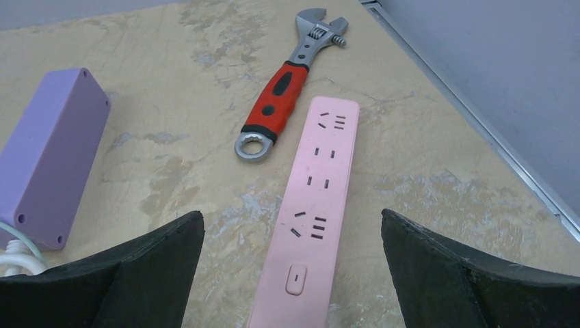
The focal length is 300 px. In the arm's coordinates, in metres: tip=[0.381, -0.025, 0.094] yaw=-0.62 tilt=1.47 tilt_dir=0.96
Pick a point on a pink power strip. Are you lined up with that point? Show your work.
Pink power strip: at (321, 171)
Going straight down, the gripper lands at: (295, 257)
Error right in the picture ≈ 0.019 m
Error up in the picture ≈ 0.066 m
Picture right, in the arm's axes = (cos(yaw), sin(yaw)) = (cos(-0.62), sin(-0.62)) = (0.814, -0.581)
Picture up, in the arm's axes = (-sin(yaw), cos(yaw)) = (0.581, 0.814)
Move = error right × picture right + error up × picture up = 0.019 × (0.814, -0.581) + 0.066 × (0.581, 0.814) = (0.054, 0.043) m
New position = tip + move = (0.381, -0.025) + (0.054, 0.043) = (0.435, 0.018) m
Length of the move = √(0.054² + 0.043²) = 0.069 m
Lined up (within 0.02 m)? 0.069 ≥ 0.02, so no
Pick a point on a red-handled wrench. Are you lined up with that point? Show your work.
Red-handled wrench: at (283, 92)
Going straight down, the gripper lands at: (295, 257)
Error right in the picture ≈ -0.012 m
Error up in the picture ≈ 0.167 m
Picture right, in the arm's axes = (cos(yaw), sin(yaw)) = (cos(-0.62), sin(-0.62)) = (0.814, -0.581)
Picture up, in the arm's axes = (-sin(yaw), cos(yaw)) = (0.581, 0.814)
Move = error right × picture right + error up × picture up = -0.012 × (0.814, -0.581) + 0.167 × (0.581, 0.814) = (0.087, 0.143) m
New position = tip + move = (0.381, -0.025) + (0.087, 0.143) = (0.468, 0.118) m
Length of the move = √(0.087² + 0.143²) = 0.167 m
Lined up (within 0.02 m)? 0.167 ≥ 0.02, so no
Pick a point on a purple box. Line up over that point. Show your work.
Purple box: at (51, 154)
Going straight down, the gripper lands at: (295, 257)
Error right in the picture ≈ -0.180 m
Error up in the picture ≈ 0.071 m
Picture right, in the arm's axes = (cos(yaw), sin(yaw)) = (cos(-0.62), sin(-0.62)) = (0.814, -0.581)
Picture up, in the arm's axes = (-sin(yaw), cos(yaw)) = (0.581, 0.814)
Move = error right × picture right + error up × picture up = -0.180 × (0.814, -0.581) + 0.071 × (0.581, 0.814) = (-0.105, 0.162) m
New position = tip + move = (0.381, -0.025) + (-0.105, 0.162) = (0.276, 0.137) m
Length of the move = √((-0.105)² + 0.162²) = 0.193 m
Already lined up (within 0.02 m)? 0.193 ≥ 0.02, so no
